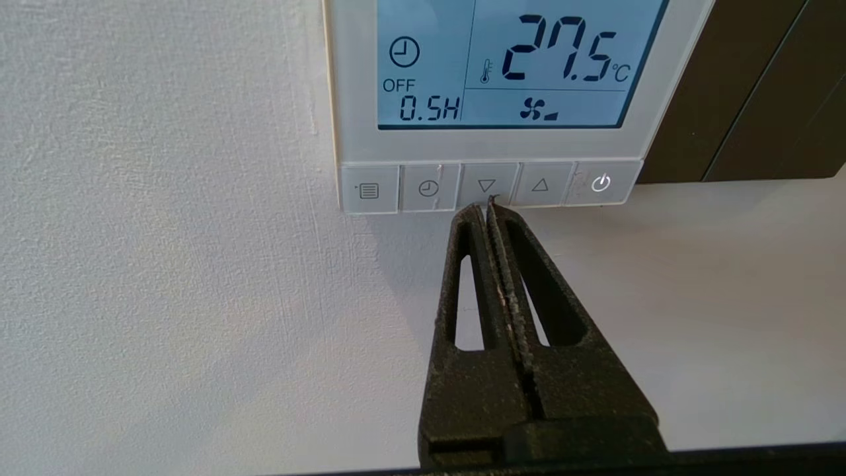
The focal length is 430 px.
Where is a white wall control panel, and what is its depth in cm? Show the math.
Pixel: (502, 149)
Endpoints: (332, 107), (667, 107)
Span in the image = 667 − 332 = 335 px
Physical span ≈ 8.8 cm
Depth = focal length × physical span / span in the image = 430 × 8.8 / 335 = 11.3 cm
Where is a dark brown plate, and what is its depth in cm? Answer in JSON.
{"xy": [753, 93], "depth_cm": 12.2}
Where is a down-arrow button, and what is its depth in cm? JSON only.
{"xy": [487, 186], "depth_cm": 11.8}
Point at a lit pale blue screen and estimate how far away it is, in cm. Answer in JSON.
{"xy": [515, 63], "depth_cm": 10.2}
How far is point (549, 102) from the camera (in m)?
0.109
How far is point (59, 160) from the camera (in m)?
0.114
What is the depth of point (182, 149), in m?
0.118
